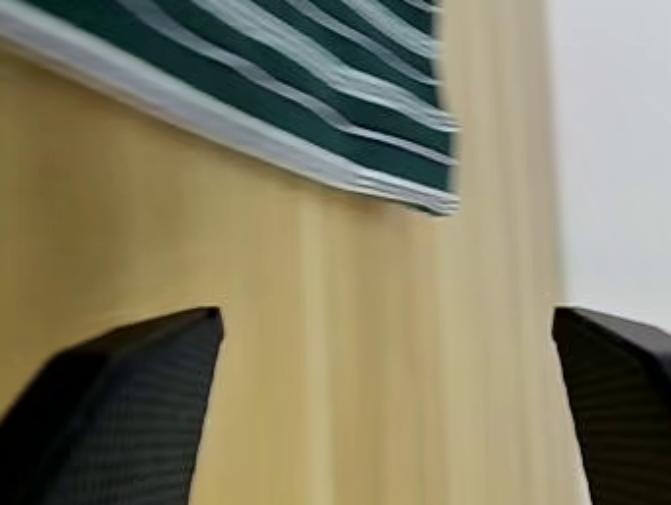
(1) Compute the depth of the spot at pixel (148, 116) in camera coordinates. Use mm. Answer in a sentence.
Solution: From the viewpoint of this photo, the spot at pixel (148, 116) is 157 millimetres away.
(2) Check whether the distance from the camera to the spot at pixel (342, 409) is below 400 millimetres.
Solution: yep
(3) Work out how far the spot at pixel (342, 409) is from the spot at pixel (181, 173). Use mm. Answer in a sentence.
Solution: Measured point to point, the spot at pixel (342, 409) and the spot at pixel (181, 173) are 116 millimetres apart.
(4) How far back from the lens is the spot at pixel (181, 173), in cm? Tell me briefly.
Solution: The spot at pixel (181, 173) sits 16.7 centimetres from the camera.
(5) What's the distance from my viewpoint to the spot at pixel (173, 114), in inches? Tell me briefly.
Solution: The depth of the spot at pixel (173, 114) is 6.2 inches.
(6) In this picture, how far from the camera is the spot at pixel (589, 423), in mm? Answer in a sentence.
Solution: Along the camera's viewing axis, the spot at pixel (589, 423) is 87 millimetres out.
